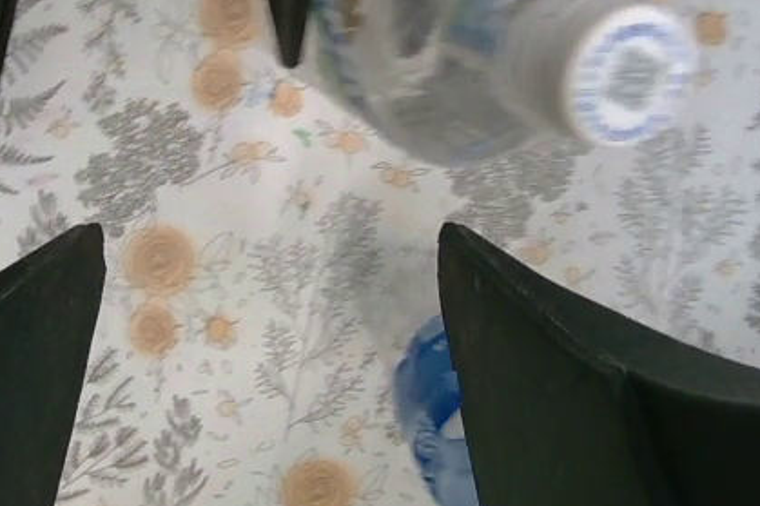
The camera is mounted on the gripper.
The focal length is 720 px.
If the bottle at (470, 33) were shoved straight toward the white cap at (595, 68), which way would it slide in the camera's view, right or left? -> right
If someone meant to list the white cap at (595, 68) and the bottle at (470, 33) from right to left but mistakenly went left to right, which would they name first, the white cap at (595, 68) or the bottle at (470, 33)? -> the bottle
